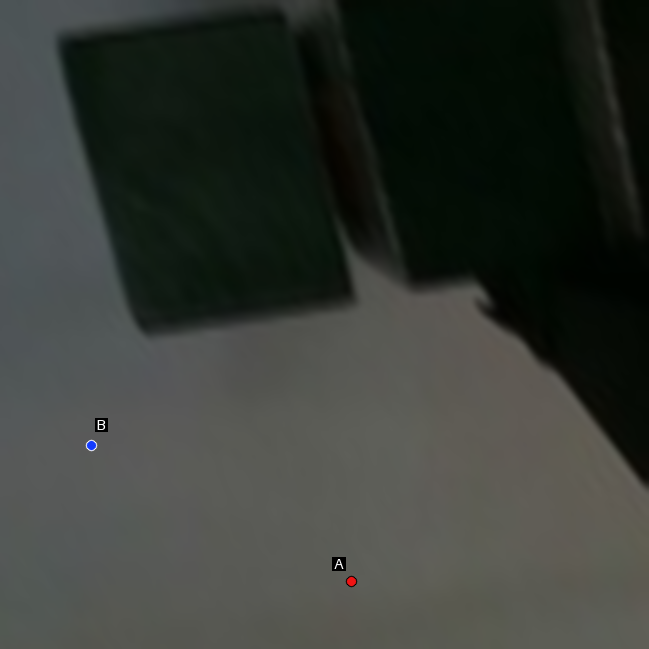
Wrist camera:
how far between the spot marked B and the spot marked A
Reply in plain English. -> Best guess: 4.8 cm.
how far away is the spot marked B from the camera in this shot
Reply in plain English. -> Maybe 18.0 cm.
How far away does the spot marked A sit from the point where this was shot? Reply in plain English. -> Maybe 19.3 cm.
